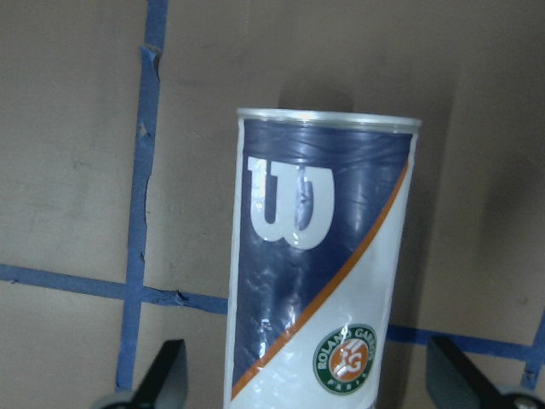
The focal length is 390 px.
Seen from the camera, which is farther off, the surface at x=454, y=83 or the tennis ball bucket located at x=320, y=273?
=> the surface at x=454, y=83
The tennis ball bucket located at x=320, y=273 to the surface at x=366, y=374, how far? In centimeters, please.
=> roughly 5.0 centimeters
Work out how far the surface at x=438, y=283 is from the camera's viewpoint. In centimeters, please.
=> roughly 22.1 centimeters
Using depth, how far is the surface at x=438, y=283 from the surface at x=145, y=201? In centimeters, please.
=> roughly 16.9 centimeters
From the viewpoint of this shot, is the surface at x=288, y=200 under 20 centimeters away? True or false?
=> true
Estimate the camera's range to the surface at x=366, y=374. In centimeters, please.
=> roughly 16.0 centimeters
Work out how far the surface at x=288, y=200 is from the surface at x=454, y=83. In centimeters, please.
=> roughly 11.8 centimeters
